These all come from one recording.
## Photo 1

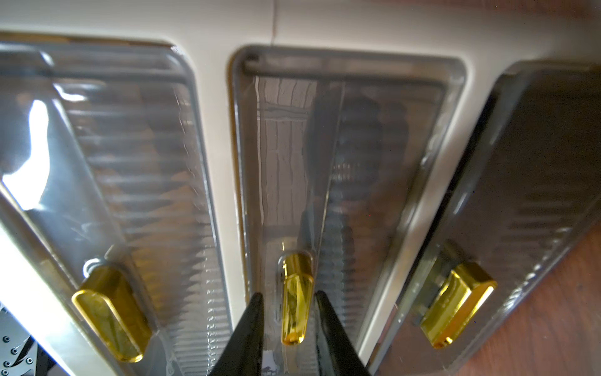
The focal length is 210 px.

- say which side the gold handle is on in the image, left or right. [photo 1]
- Right
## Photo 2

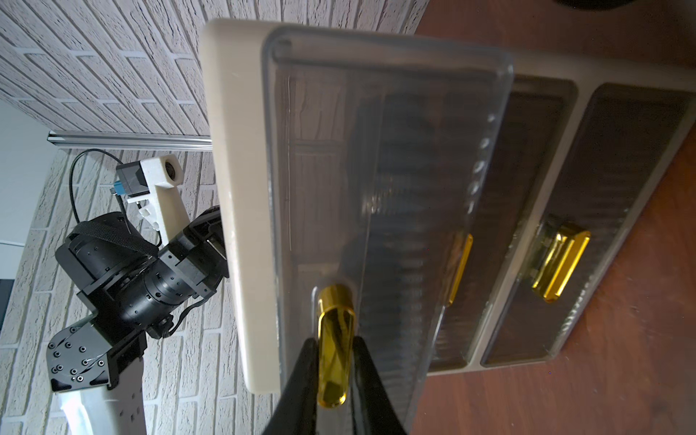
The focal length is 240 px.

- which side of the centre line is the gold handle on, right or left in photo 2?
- Right
